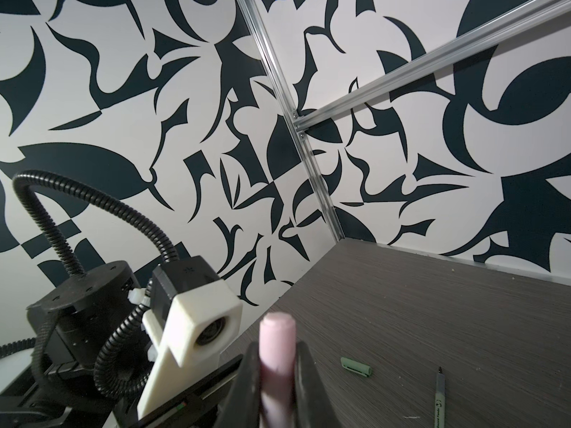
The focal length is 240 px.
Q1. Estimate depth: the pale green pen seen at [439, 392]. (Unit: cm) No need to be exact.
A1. 36 centimeters.

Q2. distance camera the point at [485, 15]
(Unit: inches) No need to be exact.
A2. 15 inches.

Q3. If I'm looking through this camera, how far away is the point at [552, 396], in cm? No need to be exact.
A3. 32 centimeters.

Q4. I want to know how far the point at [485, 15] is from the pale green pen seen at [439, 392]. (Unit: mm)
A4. 527 millimeters.

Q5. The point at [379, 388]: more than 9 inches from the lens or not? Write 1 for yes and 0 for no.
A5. 1

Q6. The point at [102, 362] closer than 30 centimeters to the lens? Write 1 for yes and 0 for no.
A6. 1

